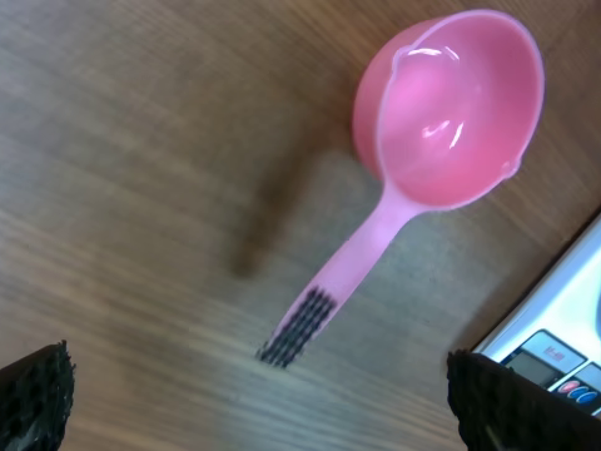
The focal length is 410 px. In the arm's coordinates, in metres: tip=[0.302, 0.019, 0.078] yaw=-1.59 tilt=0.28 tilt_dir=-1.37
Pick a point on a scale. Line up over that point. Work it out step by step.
Scale: pixel (576, 342)
Spot straight below the gripper: (210, 225)
Gap right in the picture ≈ 0.222 m
Gap up in the picture ≈ -0.096 m
Picture right, in the arm's axes = (cos(yaw), sin(yaw)) = (cos(-1.59), sin(-1.59)) = (-0.019, -1.000)
Picture up, in the arm's axes = (-sin(yaw), cos(yaw)) = (1.000, -0.019)
Move = gap right × picture right + gap up × picture up = 0.222 × (-0.019, -1.000) + (-0.096) × (1.000, -0.019) = (-0.100, -0.220) m
Target = tip + move = (0.302, 0.019) + (-0.100, -0.220) = (0.202, -0.201) m
Distance to move = √((-0.100)² + (-0.220)²) = 0.242 m
Lined up before the move (within 0.02 m)? 0.242 ≥ 0.02, so no
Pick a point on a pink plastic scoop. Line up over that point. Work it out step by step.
Pink plastic scoop: pixel (451, 88)
Spot straight below the gripper: (210, 225)
Gap right in the picture ≈ 0.107 m
Gap up in the picture ≈ 0.056 m
Picture right, in the arm's axes = (cos(yaw), sin(yaw)) = (cos(-1.59), sin(-1.59)) = (-0.019, -1.000)
Picture up, in the arm's axes = (-sin(yaw), cos(yaw)) = (1.000, -0.019)
Move = gap right × picture right + gap up × picture up = 0.107 × (-0.019, -1.000) + 0.056 × (1.000, -0.019) = (0.054, -0.108) m
Target = tip + move = (0.302, 0.019) + (0.054, -0.108) = (0.356, -0.089) m
Distance to move = √(0.054² + (-0.108)²) = 0.121 m
Lined up before the move (within 0.02 m)? 0.121 ≥ 0.02, so no
